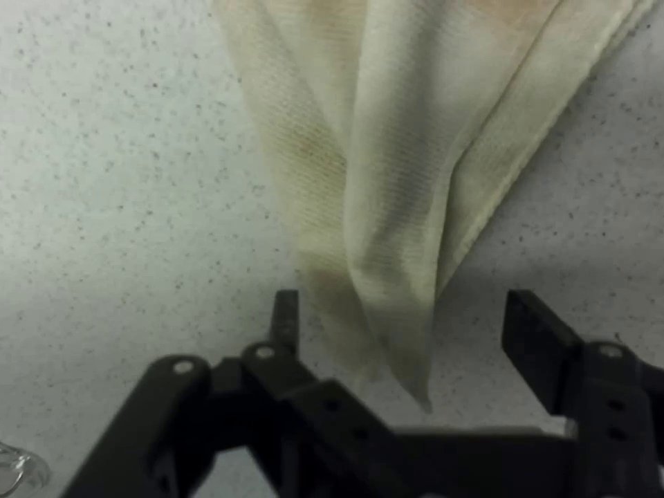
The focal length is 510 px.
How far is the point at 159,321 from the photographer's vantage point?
0.233 m

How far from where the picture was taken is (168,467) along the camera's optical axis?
89mm

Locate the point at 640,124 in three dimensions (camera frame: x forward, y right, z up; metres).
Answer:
(0.178, 0.104, 0.042)

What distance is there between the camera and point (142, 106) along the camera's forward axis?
185 mm

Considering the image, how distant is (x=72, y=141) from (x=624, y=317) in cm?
23.2

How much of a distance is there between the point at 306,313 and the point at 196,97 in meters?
0.101

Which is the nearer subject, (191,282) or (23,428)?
(191,282)

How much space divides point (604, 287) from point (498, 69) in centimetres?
10.2

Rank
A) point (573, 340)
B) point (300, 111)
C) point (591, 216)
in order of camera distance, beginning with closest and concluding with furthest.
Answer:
1. point (573, 340)
2. point (300, 111)
3. point (591, 216)

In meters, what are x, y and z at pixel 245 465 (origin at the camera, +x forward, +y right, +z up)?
(0.280, -0.048, -0.120)

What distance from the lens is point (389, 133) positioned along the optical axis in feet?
0.530

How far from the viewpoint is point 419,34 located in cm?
15.6

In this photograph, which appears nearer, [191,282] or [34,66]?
[34,66]

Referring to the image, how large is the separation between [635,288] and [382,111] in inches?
5.10

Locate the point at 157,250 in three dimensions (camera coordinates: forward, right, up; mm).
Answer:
(215, -75, -1)

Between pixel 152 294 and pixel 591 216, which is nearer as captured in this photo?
pixel 591 216

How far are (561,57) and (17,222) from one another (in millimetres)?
219

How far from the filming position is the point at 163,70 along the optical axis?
17.9cm

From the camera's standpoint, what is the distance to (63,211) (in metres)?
0.208

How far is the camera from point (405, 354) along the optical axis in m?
0.196

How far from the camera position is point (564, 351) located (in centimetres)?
13.1

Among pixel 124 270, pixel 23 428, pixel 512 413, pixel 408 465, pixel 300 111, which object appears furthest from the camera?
pixel 23 428

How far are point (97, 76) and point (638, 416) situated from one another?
18.9cm
